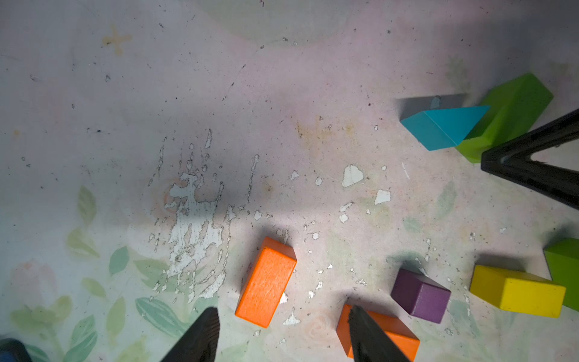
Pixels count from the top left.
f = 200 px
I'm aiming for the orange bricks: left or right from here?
left
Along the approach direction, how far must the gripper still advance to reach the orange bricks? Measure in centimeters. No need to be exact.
5
